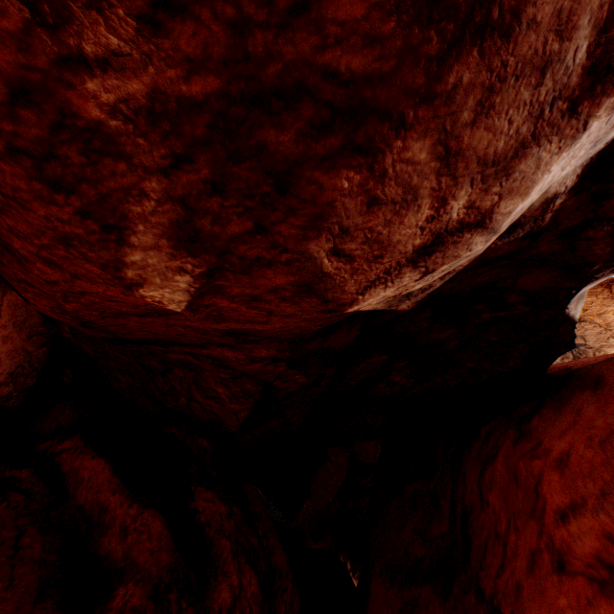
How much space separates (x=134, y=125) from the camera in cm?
171

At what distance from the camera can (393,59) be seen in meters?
1.66

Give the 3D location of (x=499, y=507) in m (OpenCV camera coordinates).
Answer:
(2.76, 2.87, 4.41)

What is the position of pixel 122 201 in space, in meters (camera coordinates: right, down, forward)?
(-1.20, -0.68, 1.99)

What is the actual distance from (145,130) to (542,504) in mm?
5430

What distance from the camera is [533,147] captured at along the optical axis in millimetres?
2309

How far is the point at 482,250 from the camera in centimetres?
348

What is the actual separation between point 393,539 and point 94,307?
7.05 metres

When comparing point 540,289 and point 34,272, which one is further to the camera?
point 540,289

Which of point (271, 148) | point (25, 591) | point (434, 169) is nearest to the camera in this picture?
point (271, 148)

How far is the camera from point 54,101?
157 centimetres

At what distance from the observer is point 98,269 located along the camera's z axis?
2330 millimetres

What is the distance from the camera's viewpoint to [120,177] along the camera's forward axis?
6.21 feet

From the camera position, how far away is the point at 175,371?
5.12 m

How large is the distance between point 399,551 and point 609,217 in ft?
21.6

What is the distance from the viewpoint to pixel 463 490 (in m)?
5.47

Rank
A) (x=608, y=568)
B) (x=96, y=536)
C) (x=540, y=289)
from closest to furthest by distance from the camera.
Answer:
(x=608, y=568), (x=96, y=536), (x=540, y=289)

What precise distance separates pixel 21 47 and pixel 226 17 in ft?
3.08

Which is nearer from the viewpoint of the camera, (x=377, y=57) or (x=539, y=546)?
(x=377, y=57)

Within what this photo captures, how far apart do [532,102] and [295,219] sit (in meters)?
1.76

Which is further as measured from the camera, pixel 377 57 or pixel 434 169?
pixel 434 169

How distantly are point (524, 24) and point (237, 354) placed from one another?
400 centimetres

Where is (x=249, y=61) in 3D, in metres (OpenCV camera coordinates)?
(-0.30, -1.29, 1.62)
